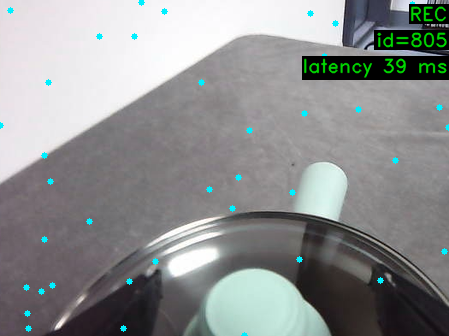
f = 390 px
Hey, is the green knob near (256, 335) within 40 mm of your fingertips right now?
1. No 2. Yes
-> 2.
